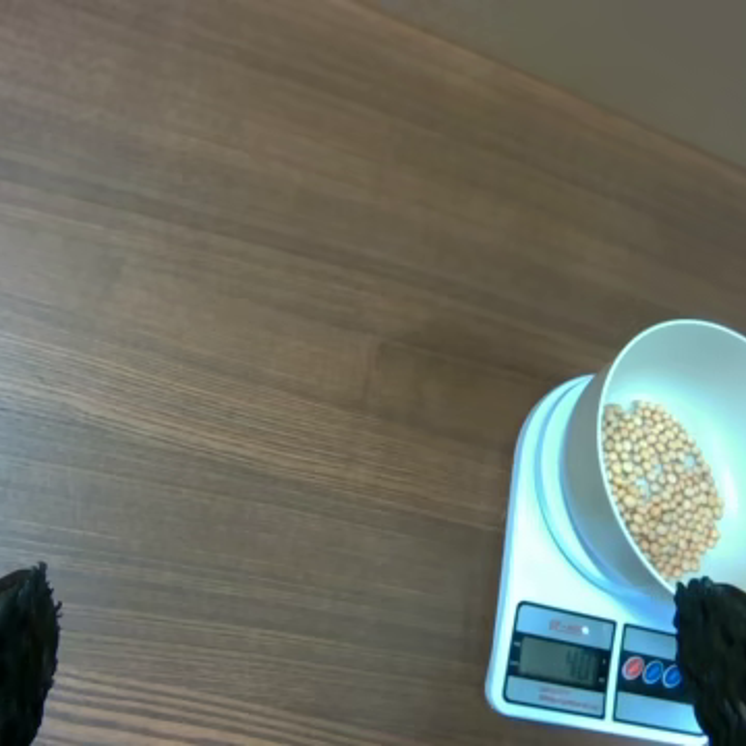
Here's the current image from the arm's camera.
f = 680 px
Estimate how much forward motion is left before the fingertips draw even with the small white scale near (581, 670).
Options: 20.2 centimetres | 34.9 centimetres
20.2 centimetres
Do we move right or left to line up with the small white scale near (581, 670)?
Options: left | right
right
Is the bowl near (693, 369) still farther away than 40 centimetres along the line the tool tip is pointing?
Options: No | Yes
No
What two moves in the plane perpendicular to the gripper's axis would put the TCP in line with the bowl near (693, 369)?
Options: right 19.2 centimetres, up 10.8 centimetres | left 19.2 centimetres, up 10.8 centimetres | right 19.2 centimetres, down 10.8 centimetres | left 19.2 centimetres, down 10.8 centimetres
right 19.2 centimetres, down 10.8 centimetres
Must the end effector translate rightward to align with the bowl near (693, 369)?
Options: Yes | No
Yes
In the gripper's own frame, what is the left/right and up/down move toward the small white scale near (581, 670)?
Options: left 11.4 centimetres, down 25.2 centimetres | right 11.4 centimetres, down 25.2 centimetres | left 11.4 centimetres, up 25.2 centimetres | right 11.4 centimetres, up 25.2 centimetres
right 11.4 centimetres, down 25.2 centimetres
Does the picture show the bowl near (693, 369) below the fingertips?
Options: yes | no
no
